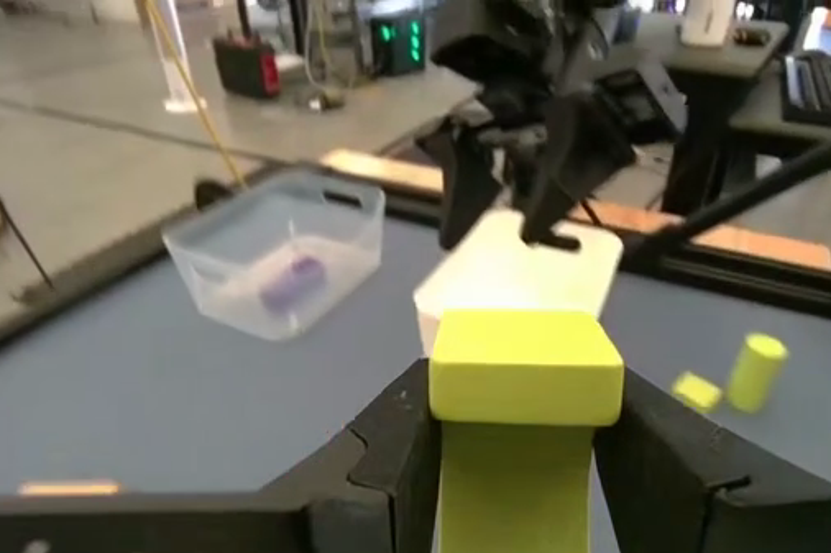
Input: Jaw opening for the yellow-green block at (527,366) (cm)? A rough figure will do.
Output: To fit around the yellow-green block at (527,366), the fingers should spread 3 cm.
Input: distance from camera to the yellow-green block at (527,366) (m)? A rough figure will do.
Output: Along the camera's viewing axis, the yellow-green block at (527,366) is 0.08 m out.
